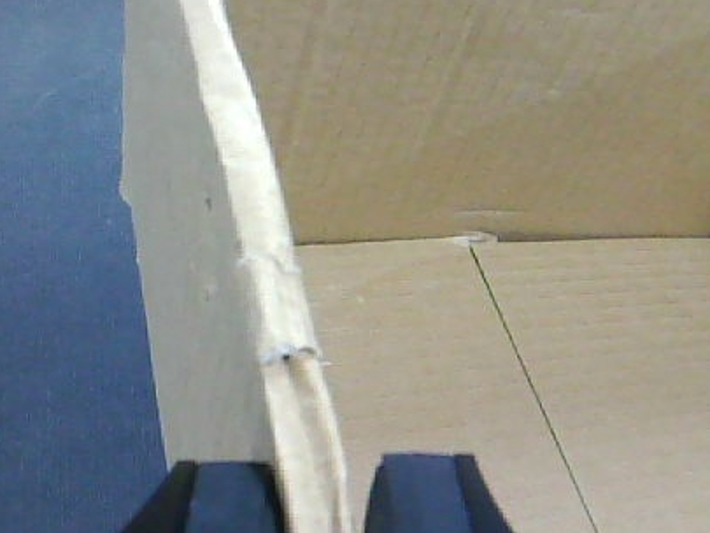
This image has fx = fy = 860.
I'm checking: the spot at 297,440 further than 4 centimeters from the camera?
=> Yep.
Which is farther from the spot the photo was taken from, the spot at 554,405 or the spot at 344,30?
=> The spot at 554,405.
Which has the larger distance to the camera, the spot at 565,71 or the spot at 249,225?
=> The spot at 565,71.
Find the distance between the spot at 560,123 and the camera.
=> 35.0 centimeters.
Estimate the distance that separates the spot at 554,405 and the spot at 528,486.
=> 4.1 centimeters.
